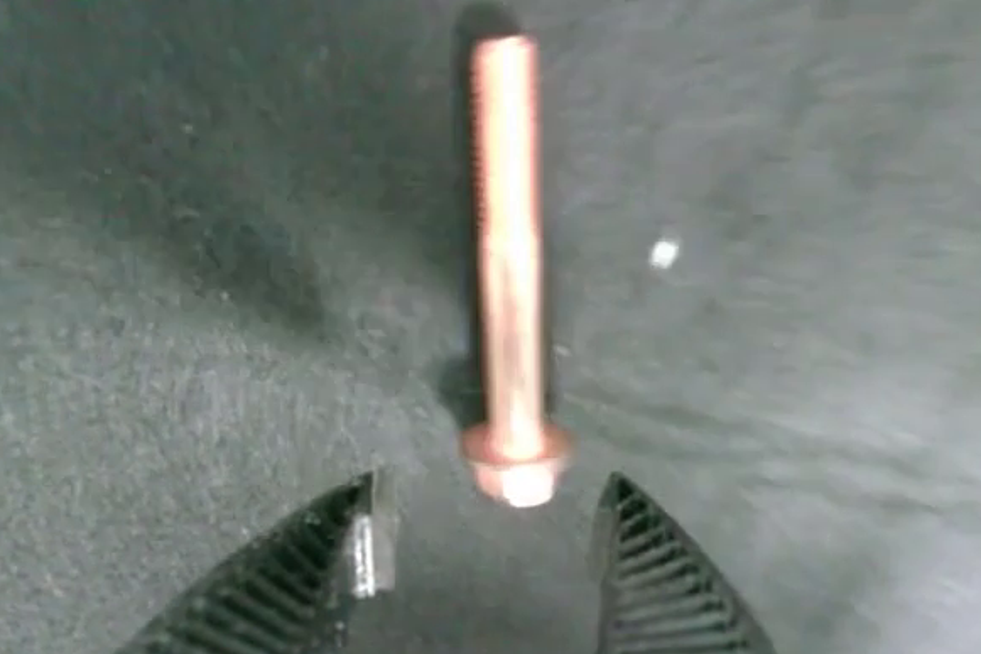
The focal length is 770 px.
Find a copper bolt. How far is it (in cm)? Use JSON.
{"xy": [504, 286], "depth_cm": 12.1}
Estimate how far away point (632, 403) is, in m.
0.129
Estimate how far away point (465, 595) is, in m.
0.152
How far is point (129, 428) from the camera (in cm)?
14.4
